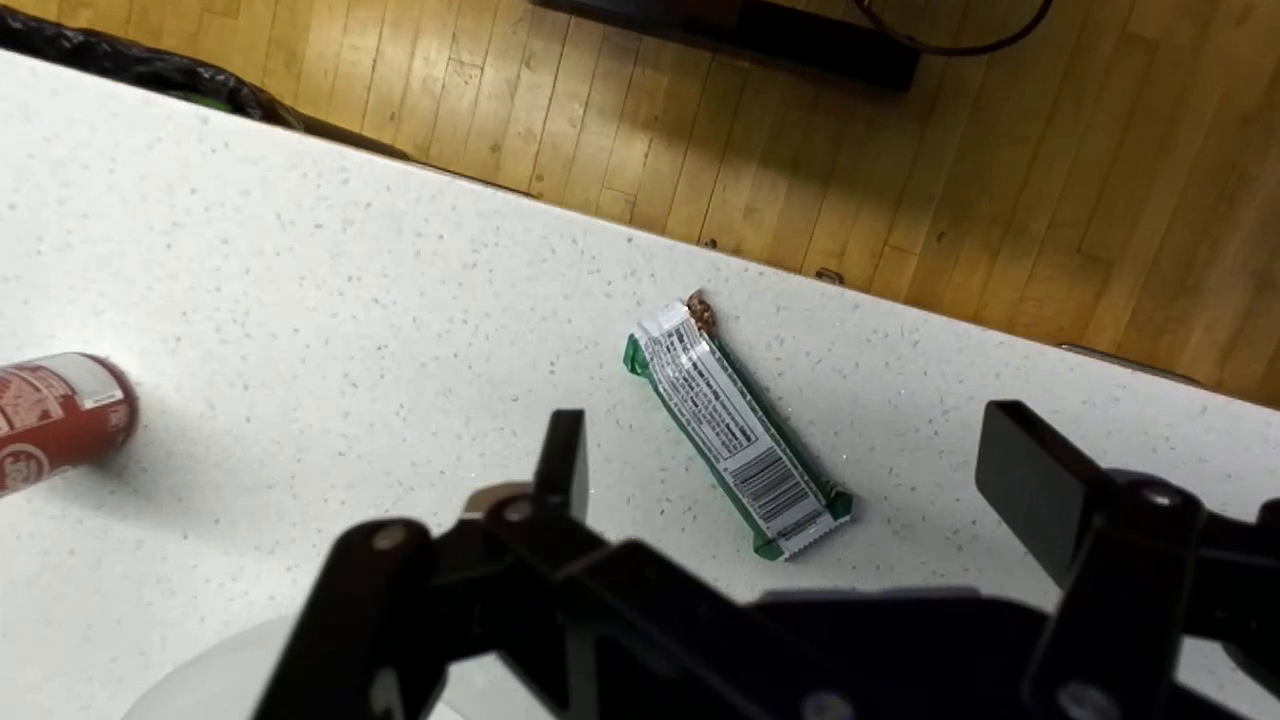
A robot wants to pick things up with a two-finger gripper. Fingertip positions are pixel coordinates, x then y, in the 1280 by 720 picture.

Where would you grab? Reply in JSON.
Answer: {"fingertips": [[680, 460], [786, 392]]}

